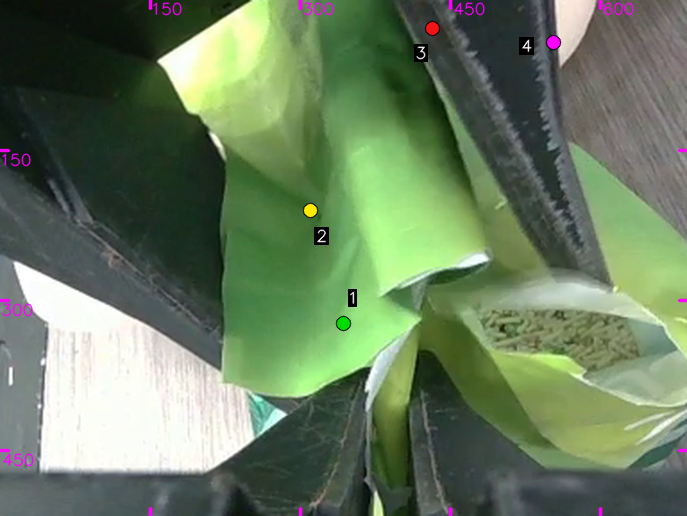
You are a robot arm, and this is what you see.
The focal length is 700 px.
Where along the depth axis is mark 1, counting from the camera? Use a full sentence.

The range from the camera to mark 1 is 0.115 m.

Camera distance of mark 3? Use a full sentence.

From the viewpoint of this photo, mark 3 is 0.083 m away.

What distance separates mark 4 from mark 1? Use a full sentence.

A string stretched from mark 4 to mark 1 would measure 0.054 m.

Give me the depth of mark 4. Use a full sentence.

From where the picture was taken, mark 4 is about 0.086 m away.

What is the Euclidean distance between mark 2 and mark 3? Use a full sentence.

Mark 2 and mark 3 sit about 0.057 m from each other.

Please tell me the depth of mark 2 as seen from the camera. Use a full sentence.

From the look of it, mark 2 is 0.134 m from the camera.

